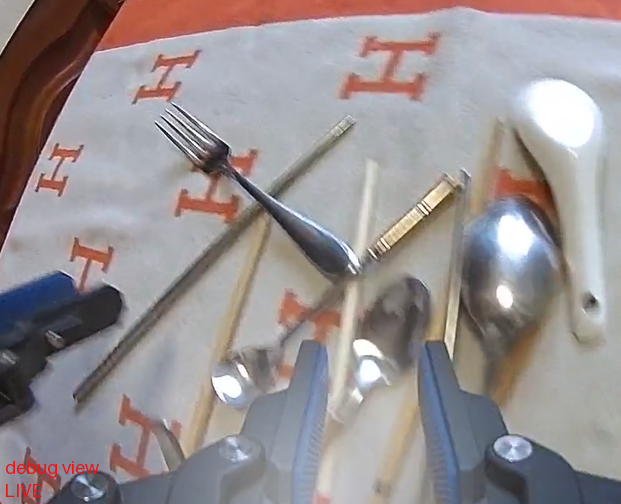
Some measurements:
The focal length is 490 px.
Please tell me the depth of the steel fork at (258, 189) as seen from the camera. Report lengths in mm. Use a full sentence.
The distance from the camera to the steel fork at (258, 189) is 247 mm.
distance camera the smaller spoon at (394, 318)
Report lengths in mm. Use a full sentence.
The distance between the lens and the smaller spoon at (394, 318) is 192 mm.
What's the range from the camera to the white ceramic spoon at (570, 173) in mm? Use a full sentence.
By my estimate, the white ceramic spoon at (570, 173) is 171 mm from the camera.
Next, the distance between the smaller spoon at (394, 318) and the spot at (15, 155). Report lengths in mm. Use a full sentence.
From the smaller spoon at (394, 318) to the spot at (15, 155) it is 452 mm.
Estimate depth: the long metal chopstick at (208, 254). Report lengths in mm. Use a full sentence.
Measured from the camera, the long metal chopstick at (208, 254) is 251 mm away.
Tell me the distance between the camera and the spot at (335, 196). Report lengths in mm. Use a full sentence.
The z-distance from the camera to the spot at (335, 196) is 232 mm.
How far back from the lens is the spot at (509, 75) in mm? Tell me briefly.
The spot at (509, 75) sits 213 mm from the camera.
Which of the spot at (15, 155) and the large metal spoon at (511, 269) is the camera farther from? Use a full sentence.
In terms of distance to the camera, between the spot at (15, 155) and the large metal spoon at (511, 269) the larger belongs to the spot at (15, 155).
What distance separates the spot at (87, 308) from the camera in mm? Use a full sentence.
The range from the camera to the spot at (87, 308) is 183 mm.
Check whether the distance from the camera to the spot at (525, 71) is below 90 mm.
nope
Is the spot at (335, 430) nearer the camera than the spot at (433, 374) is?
nope
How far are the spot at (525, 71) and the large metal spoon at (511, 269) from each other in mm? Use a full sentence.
Going straight from the spot at (525, 71) to the large metal spoon at (511, 269) covers 105 mm.
